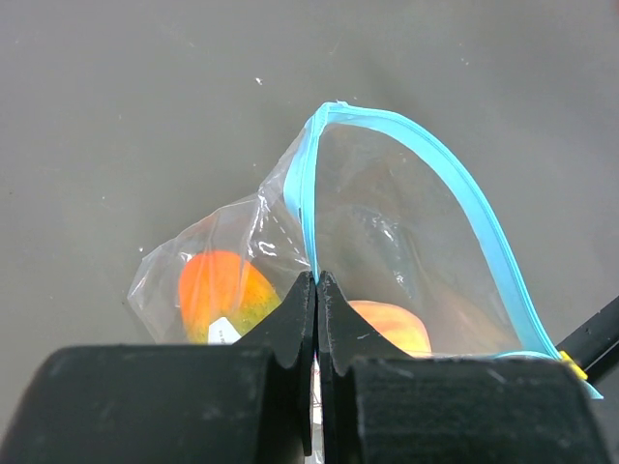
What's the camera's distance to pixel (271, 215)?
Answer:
About 28.8 centimetres.
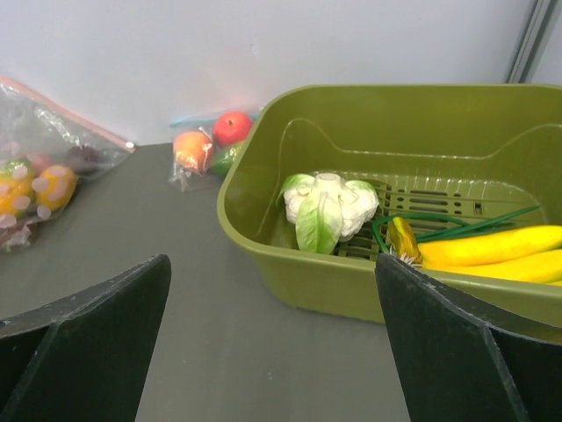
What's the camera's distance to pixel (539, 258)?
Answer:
About 35.3 centimetres.
